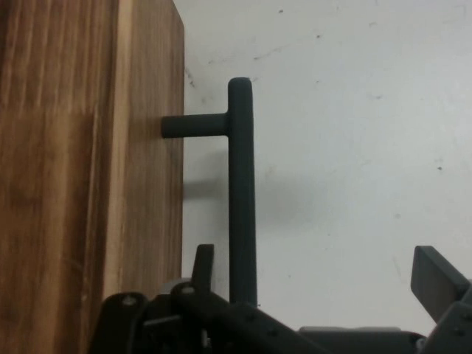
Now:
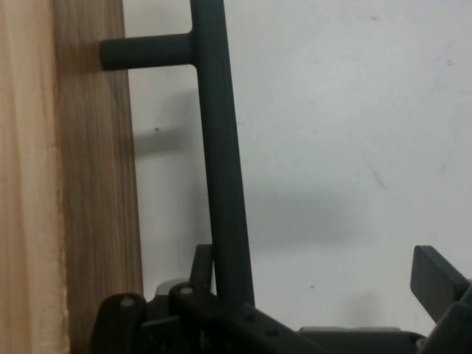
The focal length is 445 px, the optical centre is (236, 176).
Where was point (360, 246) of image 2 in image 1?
out of view
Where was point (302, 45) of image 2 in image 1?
out of view
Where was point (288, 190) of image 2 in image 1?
out of view
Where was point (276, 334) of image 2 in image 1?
on the gripper
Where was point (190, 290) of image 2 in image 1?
on the gripper
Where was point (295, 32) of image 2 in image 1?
out of view
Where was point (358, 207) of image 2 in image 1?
out of view
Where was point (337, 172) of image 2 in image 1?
out of view
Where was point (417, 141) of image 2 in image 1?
out of view
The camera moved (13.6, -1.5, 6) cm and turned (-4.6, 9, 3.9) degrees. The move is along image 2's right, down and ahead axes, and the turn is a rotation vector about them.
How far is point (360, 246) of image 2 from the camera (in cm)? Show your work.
Match in image 1: out of view, so can't triangulate
Depth ≈ 25.0 cm
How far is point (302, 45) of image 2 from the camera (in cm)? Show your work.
Match in image 1: out of view, so can't triangulate
Depth ≈ 26.7 cm
